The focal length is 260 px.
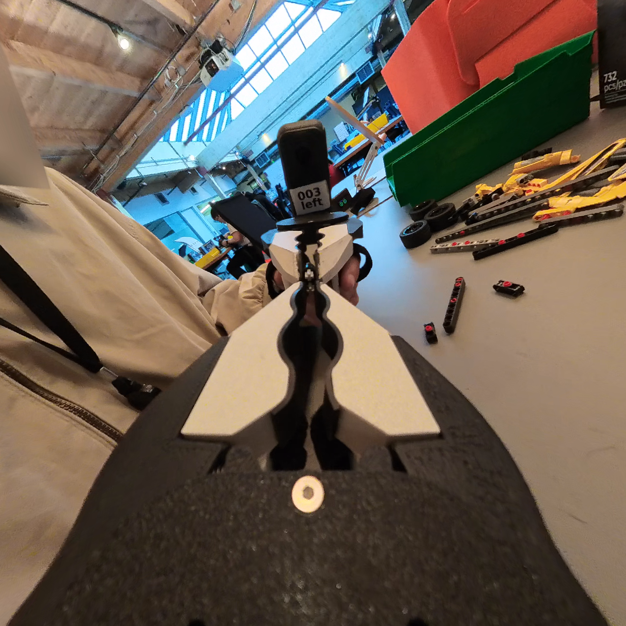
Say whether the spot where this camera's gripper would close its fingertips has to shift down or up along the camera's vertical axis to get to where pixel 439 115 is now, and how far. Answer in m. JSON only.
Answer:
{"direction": "up", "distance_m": 0.483}

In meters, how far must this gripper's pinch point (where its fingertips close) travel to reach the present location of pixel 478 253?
0.23

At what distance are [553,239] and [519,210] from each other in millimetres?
64

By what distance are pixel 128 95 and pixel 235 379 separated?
5.96 m

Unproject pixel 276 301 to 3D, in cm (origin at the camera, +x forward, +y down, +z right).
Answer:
(11.6, -0.5, -1.6)

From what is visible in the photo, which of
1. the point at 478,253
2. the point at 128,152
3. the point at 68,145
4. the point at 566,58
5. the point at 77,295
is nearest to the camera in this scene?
the point at 77,295

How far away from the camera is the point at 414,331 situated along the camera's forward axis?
0.26 m

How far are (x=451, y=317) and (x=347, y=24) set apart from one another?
7138mm

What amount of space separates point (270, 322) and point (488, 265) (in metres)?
0.27

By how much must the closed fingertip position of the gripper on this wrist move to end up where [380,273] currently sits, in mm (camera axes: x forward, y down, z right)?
(246, -44, 104)

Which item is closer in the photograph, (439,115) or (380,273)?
(380,273)

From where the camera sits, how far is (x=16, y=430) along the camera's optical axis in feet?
0.58

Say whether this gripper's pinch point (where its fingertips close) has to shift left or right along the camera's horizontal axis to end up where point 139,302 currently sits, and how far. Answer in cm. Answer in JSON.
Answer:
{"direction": "left", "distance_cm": 19.0}

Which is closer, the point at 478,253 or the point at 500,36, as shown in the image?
the point at 478,253

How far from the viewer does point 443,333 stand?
0.24m

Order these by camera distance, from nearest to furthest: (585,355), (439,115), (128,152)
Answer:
(585,355) → (439,115) → (128,152)

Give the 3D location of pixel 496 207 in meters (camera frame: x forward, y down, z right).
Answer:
(0.320, -0.128, 0.223)

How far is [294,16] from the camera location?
477.1 cm

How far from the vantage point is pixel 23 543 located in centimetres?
15.5

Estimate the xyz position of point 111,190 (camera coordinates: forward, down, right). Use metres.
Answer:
(4.964, -2.320, -3.818)

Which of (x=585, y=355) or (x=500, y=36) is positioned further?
(x=500, y=36)

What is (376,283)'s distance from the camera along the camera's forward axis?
1.245 ft

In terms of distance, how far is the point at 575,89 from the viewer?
37.3 centimetres

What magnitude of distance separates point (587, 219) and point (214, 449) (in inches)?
13.54

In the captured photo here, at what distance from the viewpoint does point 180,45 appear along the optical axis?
11.630 feet

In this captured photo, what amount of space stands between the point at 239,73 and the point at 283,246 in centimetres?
551.8

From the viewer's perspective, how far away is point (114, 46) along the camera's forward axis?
11.029 feet
